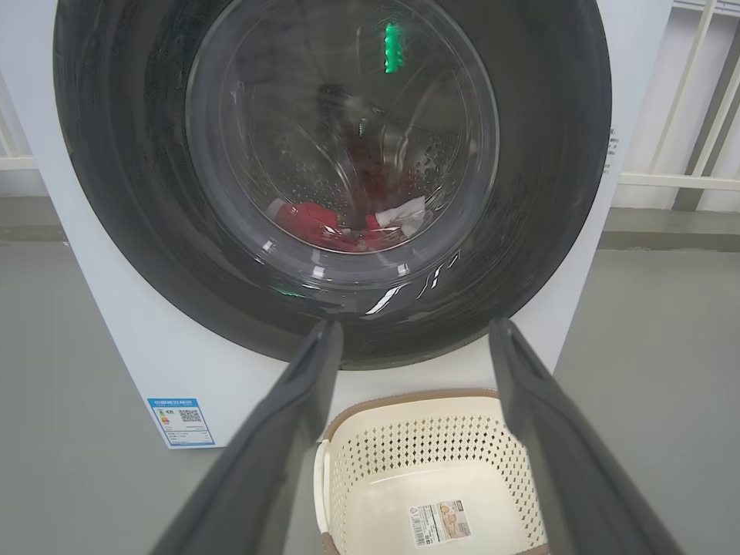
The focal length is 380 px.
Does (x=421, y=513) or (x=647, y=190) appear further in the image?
(x=647, y=190)

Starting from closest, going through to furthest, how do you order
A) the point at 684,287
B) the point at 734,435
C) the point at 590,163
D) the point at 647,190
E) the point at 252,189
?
the point at 590,163
the point at 252,189
the point at 734,435
the point at 684,287
the point at 647,190

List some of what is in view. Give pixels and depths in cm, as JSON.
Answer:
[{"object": "door", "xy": [546, 193], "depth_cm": 33.5}]

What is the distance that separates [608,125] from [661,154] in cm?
117.6

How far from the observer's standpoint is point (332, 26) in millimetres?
309

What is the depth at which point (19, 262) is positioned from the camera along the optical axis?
1.12 metres

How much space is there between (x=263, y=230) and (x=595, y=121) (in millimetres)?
361

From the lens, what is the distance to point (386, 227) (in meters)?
0.50

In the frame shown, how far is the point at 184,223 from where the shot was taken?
1.229 feet

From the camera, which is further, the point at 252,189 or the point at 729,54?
the point at 729,54

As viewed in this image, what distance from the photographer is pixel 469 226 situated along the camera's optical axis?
396 mm

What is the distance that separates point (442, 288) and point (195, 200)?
0.26 meters

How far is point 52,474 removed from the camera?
61.7 centimetres

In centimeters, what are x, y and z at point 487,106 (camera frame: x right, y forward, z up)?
(10.3, 31.7, 15.1)

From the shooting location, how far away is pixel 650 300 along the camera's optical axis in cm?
90.5

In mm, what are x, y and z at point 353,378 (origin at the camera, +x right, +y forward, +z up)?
(-22, 528, -139)

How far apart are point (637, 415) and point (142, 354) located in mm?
795

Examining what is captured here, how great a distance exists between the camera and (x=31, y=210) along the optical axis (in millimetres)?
1120
